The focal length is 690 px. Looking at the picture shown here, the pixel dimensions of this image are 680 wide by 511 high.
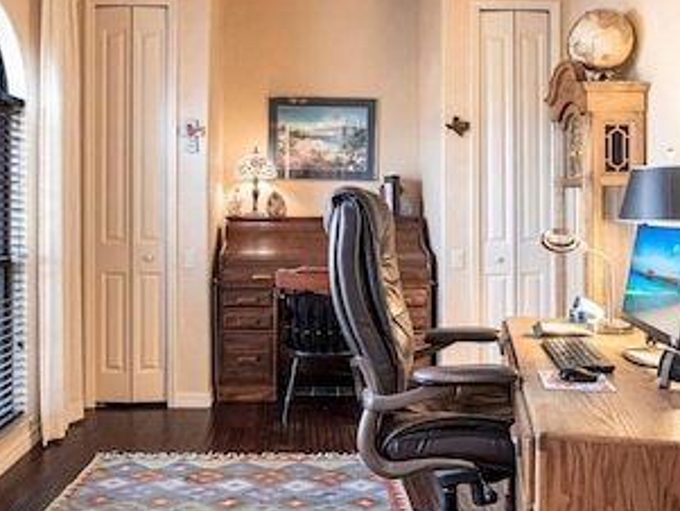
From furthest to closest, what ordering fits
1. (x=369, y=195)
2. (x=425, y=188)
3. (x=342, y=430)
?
(x=425, y=188), (x=342, y=430), (x=369, y=195)

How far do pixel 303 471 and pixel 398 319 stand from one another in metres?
1.31

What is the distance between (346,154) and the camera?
5.14 metres

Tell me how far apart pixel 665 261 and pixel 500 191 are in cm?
205

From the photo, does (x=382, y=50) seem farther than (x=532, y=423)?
Yes

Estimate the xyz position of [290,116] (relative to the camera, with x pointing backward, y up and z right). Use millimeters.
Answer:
(-5098, 1052, -375)

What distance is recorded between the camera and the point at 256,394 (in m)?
4.51

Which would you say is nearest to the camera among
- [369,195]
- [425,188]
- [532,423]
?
[532,423]

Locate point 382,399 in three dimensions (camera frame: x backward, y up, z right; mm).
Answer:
(-2121, -420, 127)

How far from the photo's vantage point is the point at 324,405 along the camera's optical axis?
4447 millimetres

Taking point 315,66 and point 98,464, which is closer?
point 98,464

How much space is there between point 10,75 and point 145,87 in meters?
0.90

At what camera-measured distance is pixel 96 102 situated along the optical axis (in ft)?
13.8

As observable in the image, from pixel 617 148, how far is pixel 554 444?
7.55ft

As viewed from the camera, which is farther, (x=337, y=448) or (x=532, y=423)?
(x=337, y=448)

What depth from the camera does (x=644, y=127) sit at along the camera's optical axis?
3394mm

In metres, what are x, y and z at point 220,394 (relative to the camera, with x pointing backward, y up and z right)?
(-4.50, -0.87, -0.76)

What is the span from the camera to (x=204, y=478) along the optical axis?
328 centimetres

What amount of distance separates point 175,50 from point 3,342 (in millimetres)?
1948

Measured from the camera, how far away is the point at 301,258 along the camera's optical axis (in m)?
4.59

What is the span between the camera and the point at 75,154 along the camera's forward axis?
13.1ft

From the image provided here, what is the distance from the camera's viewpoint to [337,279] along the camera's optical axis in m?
2.14

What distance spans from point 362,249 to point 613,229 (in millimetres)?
2072
